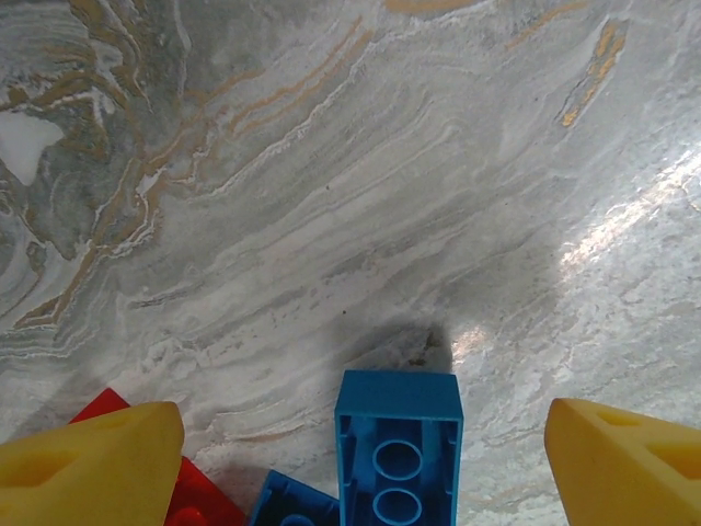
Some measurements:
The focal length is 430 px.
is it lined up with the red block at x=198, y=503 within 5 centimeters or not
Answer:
No.
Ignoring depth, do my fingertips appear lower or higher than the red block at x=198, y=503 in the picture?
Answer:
Higher.
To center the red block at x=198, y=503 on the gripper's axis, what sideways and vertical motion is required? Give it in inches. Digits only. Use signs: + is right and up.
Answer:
-2.1, -2.5
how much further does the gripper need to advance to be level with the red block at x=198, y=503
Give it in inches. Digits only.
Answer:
1.0
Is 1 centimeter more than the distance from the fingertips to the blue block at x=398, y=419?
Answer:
No.
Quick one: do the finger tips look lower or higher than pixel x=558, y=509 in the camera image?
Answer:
Higher.
